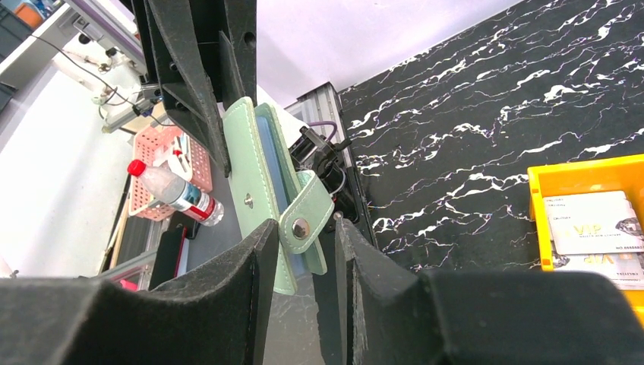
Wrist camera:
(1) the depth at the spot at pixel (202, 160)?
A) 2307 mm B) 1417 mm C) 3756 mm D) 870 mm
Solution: D
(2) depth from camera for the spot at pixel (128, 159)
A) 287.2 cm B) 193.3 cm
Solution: A
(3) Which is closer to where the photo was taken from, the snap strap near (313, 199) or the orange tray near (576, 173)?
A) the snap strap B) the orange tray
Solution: A
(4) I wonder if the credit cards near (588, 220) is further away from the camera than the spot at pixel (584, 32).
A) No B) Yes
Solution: A
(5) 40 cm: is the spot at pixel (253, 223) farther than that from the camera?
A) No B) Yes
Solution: A
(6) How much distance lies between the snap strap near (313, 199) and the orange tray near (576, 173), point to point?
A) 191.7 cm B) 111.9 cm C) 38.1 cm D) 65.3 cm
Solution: C
